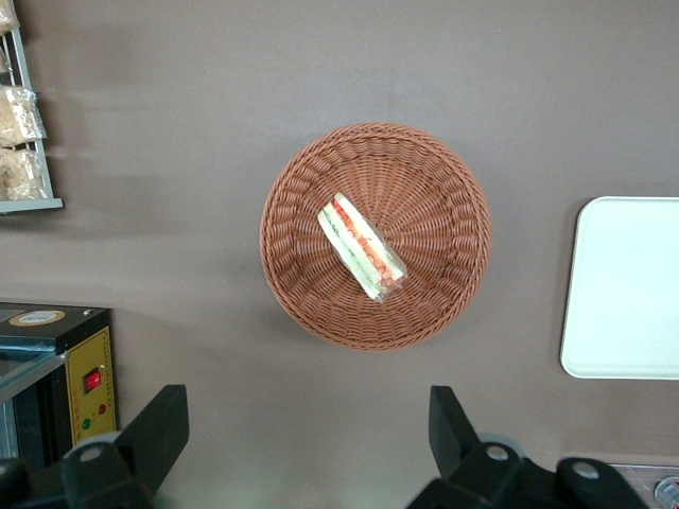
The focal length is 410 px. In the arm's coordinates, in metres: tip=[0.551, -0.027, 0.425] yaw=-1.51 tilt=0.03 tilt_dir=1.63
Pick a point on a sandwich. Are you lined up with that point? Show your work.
Sandwich: at (361, 247)
Going straight down, the gripper lands at: (339, 257)
Offset right in the picture: about 0.025 m
Offset up in the picture: about 0.013 m
Picture right, in the arm's axes = (cos(yaw), sin(yaw)) = (cos(-1.51), sin(-1.51)) = (0.061, -0.998)
Picture up, in the arm's axes = (-sin(yaw), cos(yaw)) = (0.998, 0.061)
Move = offset right * picture right + offset up * picture up = 0.025 * (0.061, -0.998) + 0.013 * (0.998, 0.061) = (0.014, -0.024) m
Target = tip + move = (0.551, -0.027) + (0.014, -0.024) = (0.565, -0.051) m
Distance to move = sqrt(0.014^2 + (-0.024)^2) = 0.028 m
Lined up (within 0.02 m)? 0.028 >= 0.02, so no
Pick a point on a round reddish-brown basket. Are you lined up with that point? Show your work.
Round reddish-brown basket: at (435, 191)
Going straight down, the gripper lands at: (339, 257)
Offset right in the picture: about 0.126 m
Offset up in the picture: about 0.076 m
Picture right, in the arm's axes = (cos(yaw), sin(yaw)) = (cos(-1.51), sin(-1.51)) = (0.061, -0.998)
Picture up, in the arm's axes = (-sin(yaw), cos(yaw)) = (0.998, 0.061)
Move = offset right * picture right + offset up * picture up = 0.126 * (0.061, -0.998) + 0.076 * (0.998, 0.061) = (0.084, -0.121) m
Target = tip + move = (0.551, -0.027) + (0.084, -0.121) = (0.635, -0.148) m
Distance to move = sqrt(0.084^2 + (-0.121)^2) = 0.147 m
Lined up (within 0.02 m)? 0.147 >= 0.02, so no
